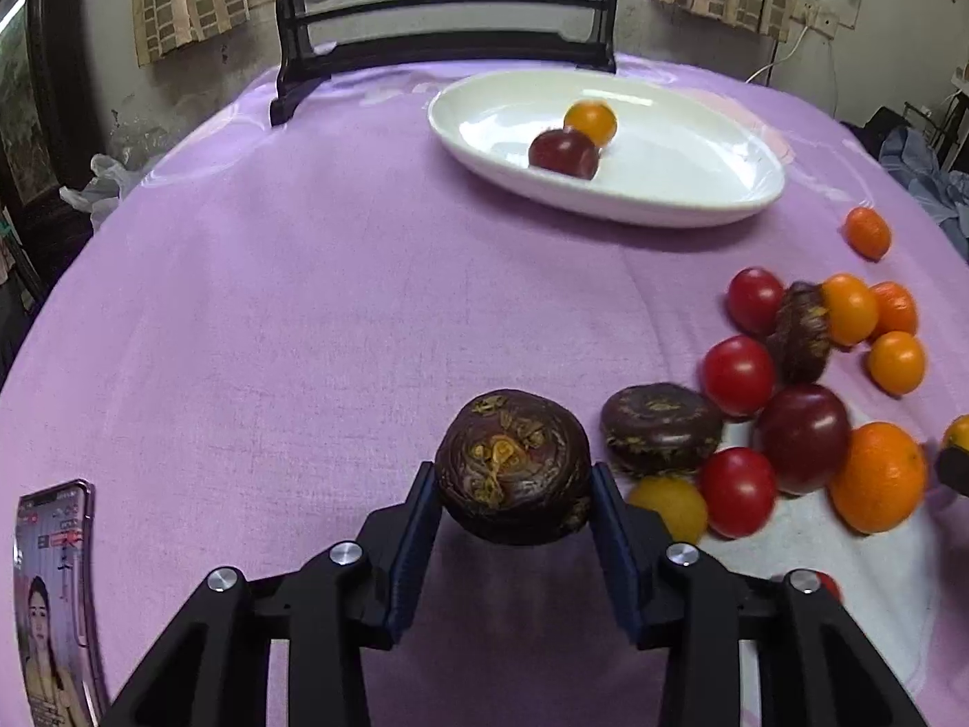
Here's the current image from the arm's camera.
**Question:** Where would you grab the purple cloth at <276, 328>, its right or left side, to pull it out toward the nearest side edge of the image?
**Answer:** Left.

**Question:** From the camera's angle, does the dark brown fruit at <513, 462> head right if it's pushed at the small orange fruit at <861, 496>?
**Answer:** Yes.

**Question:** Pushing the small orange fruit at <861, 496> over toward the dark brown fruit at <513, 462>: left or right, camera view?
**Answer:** Left.

